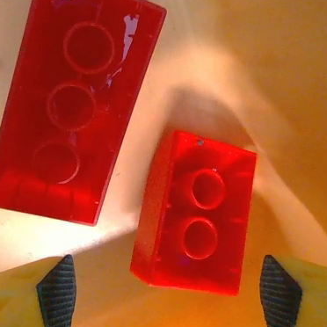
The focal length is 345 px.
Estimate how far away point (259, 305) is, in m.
0.120
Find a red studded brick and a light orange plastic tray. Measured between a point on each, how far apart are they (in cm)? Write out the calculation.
Red studded brick: at (194, 213), depth ≈ 11.1 cm
Light orange plastic tray: at (302, 37), depth ≈ 8.0 cm
Difference across the image ≈ 5.2 cm
Depth difference = 11.1 - 8.0 = 3.1 cm
Total distance = √(difference across the image² + depth difference²) = √(5.2² + 3.1²) = 6.1 cm
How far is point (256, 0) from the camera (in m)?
0.090
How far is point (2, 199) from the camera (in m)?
0.093
